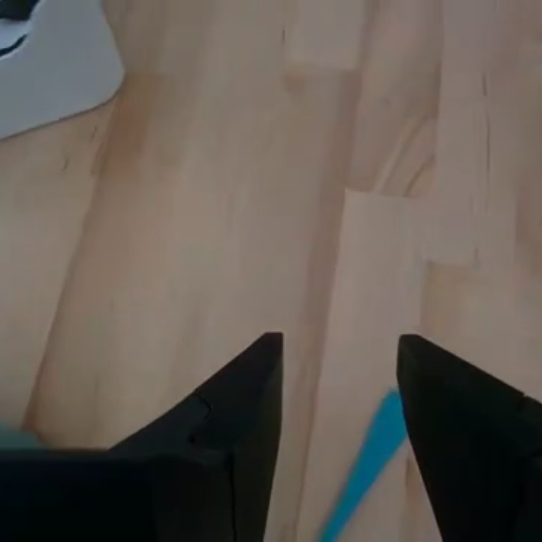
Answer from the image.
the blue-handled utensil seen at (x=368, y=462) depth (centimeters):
22.9
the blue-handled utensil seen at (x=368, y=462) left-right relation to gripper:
right
